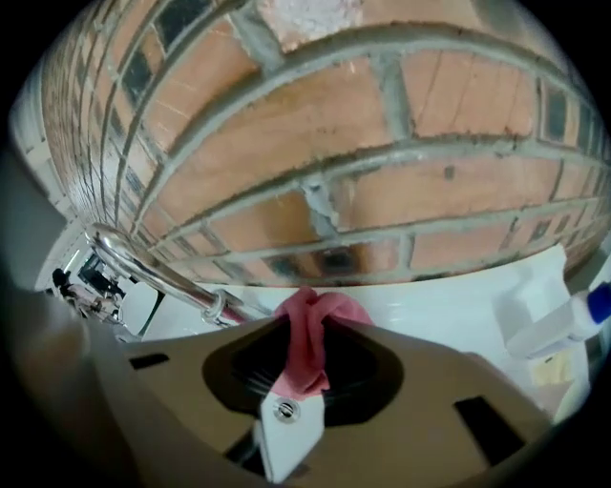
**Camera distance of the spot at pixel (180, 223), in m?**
0.148 m

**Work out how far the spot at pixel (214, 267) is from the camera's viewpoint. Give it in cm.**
21.6 cm

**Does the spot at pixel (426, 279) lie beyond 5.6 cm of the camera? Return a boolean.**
true

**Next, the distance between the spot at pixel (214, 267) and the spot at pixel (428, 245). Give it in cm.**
28.6 cm

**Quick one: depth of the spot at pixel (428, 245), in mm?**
105 mm

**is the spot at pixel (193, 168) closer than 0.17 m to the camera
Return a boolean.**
true

